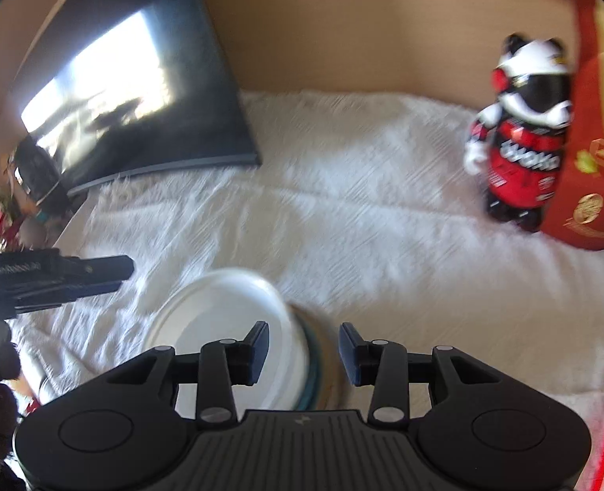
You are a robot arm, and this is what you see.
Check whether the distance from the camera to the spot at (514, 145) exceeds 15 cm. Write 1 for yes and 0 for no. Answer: 1
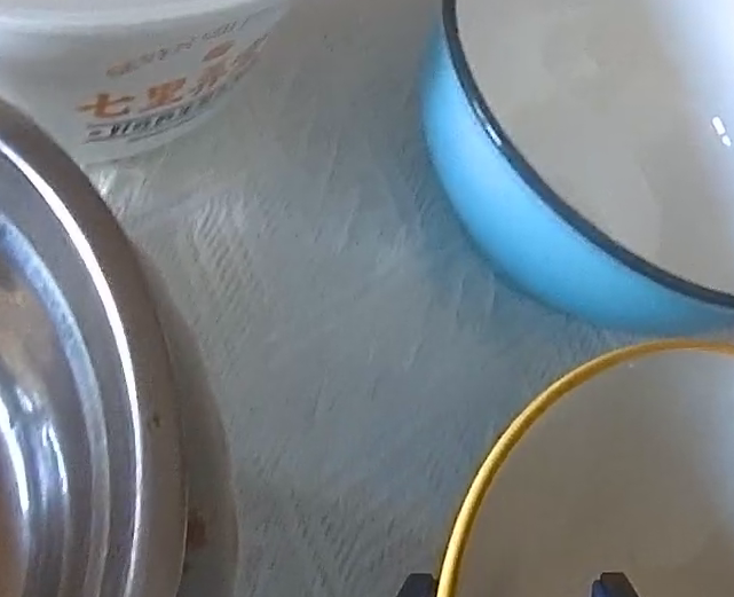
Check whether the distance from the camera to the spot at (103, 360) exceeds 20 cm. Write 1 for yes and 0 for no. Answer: 0
